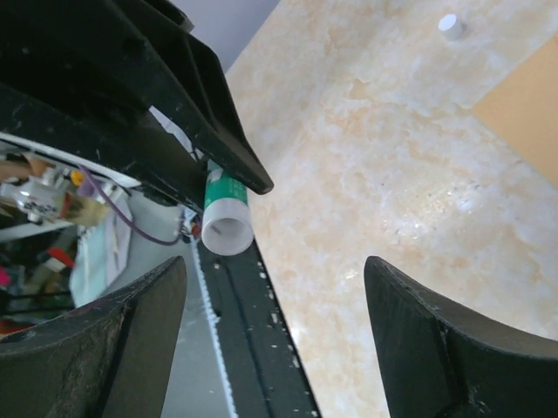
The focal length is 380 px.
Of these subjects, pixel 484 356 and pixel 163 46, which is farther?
pixel 163 46

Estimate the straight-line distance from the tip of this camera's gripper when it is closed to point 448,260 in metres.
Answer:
0.26

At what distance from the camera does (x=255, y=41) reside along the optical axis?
0.71 meters

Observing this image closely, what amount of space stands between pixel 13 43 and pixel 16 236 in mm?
3335

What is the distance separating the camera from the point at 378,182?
1.400 feet

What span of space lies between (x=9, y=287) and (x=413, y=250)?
11.415 ft

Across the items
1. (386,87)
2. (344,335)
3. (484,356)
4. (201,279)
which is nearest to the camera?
(484,356)

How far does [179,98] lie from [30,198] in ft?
3.09

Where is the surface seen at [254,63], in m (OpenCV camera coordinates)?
(-0.046, -0.270, 0.698)

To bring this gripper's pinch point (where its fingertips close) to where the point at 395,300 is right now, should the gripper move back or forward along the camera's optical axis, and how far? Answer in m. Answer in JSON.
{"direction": "back", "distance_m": 0.040}

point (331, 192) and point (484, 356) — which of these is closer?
point (484, 356)

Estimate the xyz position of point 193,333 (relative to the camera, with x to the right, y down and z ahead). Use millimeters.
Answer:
(-131, 192, 583)

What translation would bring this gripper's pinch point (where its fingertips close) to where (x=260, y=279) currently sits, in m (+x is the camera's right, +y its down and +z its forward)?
(-0.024, 0.075, 0.369)

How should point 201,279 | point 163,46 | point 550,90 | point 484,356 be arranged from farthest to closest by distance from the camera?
point 201,279 > point 550,90 > point 163,46 > point 484,356

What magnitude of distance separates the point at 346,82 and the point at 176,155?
0.39 m

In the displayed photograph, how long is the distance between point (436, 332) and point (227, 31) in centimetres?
79.6

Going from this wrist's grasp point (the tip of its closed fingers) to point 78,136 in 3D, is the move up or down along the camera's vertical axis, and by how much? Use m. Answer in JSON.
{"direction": "up", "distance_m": 0.049}

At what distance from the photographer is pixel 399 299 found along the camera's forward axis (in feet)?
0.34

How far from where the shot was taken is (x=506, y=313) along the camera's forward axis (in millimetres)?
302

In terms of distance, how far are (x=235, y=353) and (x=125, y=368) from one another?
1.456ft

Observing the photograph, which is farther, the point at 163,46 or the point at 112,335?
the point at 163,46

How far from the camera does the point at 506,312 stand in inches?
11.89

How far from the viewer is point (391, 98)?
1.472ft

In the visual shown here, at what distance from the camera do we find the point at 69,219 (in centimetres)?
97.8

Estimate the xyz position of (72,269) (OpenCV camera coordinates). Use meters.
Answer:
(-0.560, 0.165, 1.027)

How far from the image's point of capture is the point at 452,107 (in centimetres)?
38.9

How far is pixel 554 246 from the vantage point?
0.29 metres
